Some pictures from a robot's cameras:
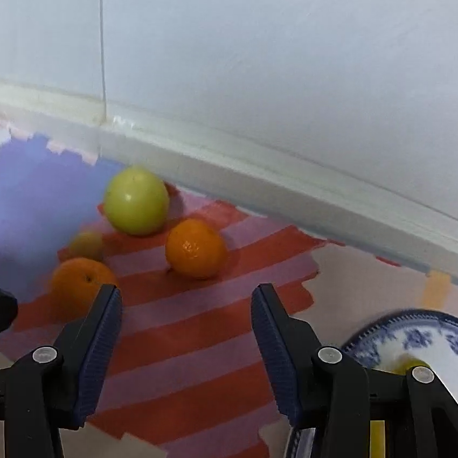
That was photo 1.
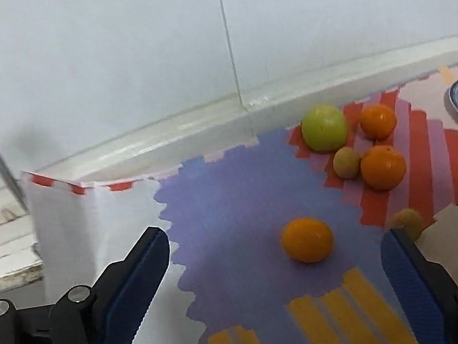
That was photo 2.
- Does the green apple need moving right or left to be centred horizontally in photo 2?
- Left
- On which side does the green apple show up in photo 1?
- Left
